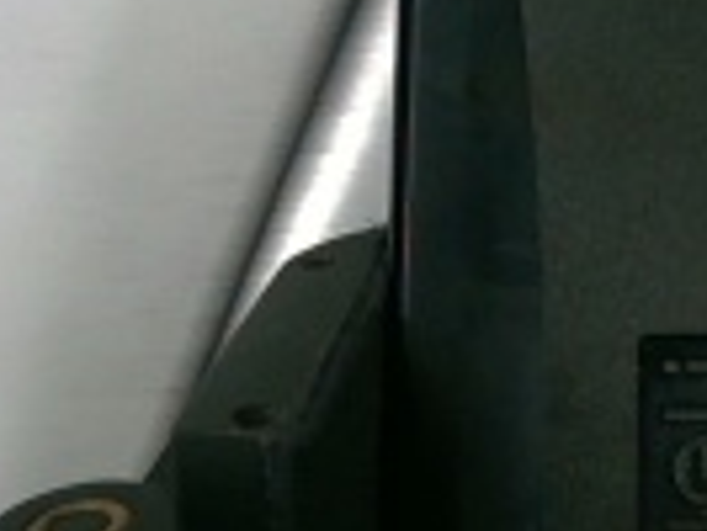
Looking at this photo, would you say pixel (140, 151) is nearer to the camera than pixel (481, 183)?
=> No
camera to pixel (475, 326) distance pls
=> ~8.1 cm
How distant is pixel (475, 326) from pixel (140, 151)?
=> ~7.4 cm
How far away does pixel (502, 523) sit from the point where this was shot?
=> ~7.8 cm
